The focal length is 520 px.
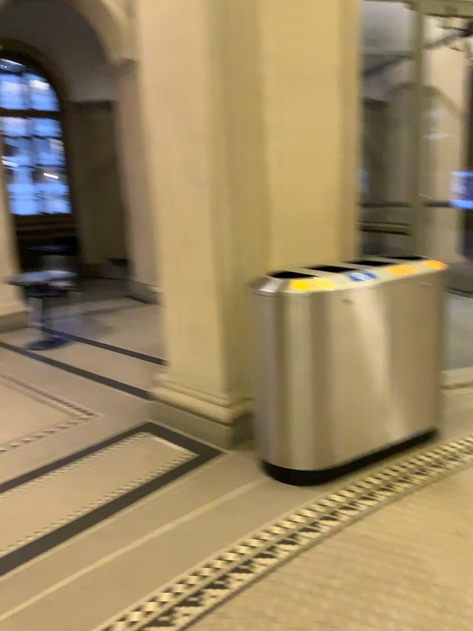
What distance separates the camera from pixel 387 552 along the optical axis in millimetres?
2043

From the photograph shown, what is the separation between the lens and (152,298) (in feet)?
10.6

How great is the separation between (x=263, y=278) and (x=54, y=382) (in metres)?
2.34

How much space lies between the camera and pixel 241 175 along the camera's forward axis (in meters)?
2.84

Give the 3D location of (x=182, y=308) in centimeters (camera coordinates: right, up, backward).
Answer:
(-31, 0, -302)

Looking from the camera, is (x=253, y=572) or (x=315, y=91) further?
(x=315, y=91)

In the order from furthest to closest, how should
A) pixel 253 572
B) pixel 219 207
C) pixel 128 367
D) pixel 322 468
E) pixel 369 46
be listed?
pixel 128 367 → pixel 369 46 → pixel 219 207 → pixel 322 468 → pixel 253 572

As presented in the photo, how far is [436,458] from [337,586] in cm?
111

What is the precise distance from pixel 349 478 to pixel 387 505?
0.83 ft

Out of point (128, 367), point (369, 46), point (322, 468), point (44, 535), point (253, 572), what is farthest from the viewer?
point (128, 367)

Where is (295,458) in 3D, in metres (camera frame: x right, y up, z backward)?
(0.29, -0.73, -2.54)

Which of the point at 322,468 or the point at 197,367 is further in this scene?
the point at 197,367

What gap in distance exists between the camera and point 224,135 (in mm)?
2834

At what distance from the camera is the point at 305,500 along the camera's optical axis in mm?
2410

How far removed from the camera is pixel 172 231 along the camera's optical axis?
2939 mm

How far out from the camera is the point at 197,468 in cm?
273

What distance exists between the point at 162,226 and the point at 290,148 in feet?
2.78

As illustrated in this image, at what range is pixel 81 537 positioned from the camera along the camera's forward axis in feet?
7.30

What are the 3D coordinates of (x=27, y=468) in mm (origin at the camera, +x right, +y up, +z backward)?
(-1118, -857, -2807)

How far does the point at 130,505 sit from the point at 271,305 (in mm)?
1136

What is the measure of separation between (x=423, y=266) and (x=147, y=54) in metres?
1.86

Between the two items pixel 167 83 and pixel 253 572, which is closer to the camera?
pixel 253 572

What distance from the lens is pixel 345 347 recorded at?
2570 mm
